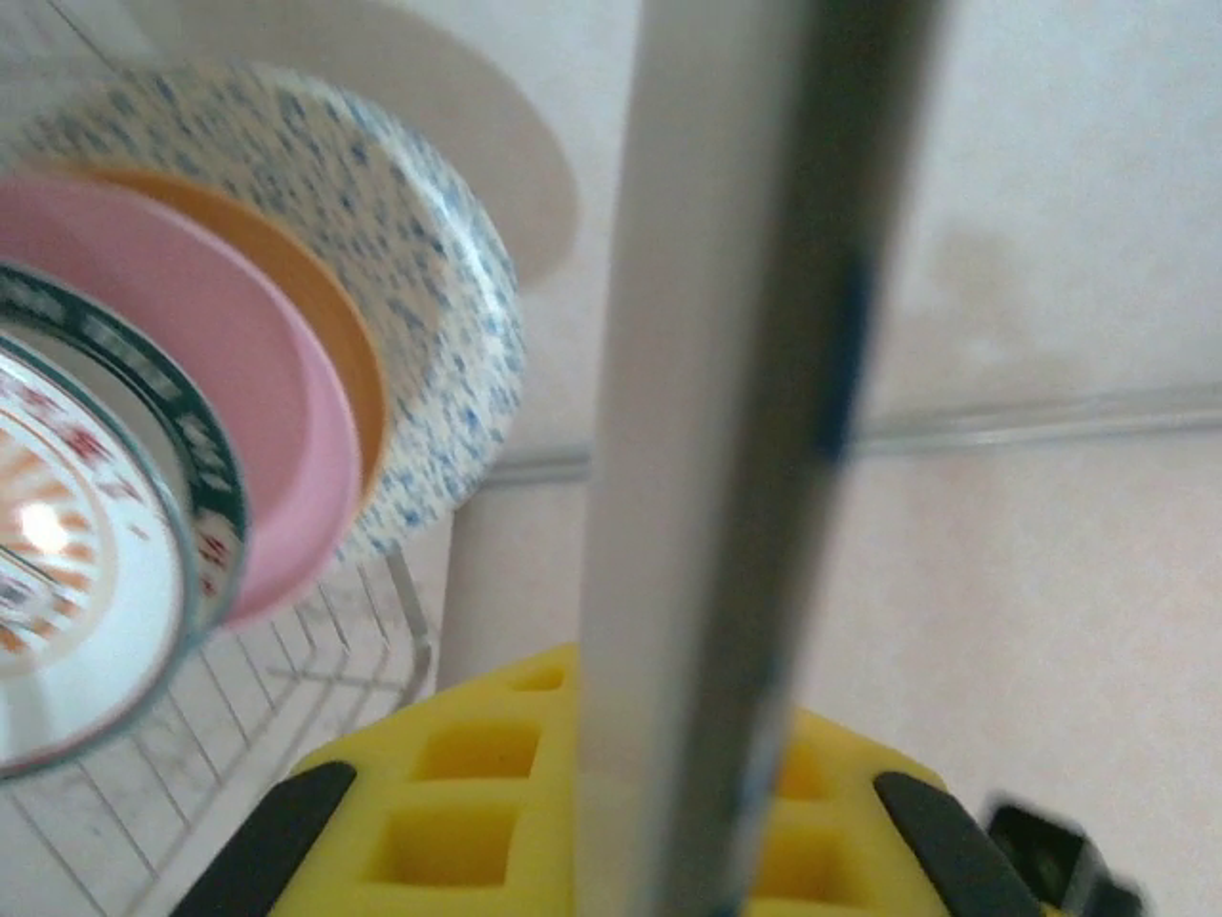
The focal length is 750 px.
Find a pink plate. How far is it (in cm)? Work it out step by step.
Position in the image: (104, 239)
Endpoints: (84, 181), (324, 563)
Size in the image = √((324 − 84)² + (563 − 181)²) = 451 px
Physical size ≈ 16.3 cm
Depth = focal length × physical size / size in the image = 750 × 16.3 / 451 = 27.1 cm
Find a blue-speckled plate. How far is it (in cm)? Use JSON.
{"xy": [277, 138], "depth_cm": 33.9}
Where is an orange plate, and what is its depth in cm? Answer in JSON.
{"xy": [273, 249], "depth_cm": 28.6}
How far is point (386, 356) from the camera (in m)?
0.39
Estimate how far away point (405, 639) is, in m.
0.74
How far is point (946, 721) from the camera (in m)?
0.72
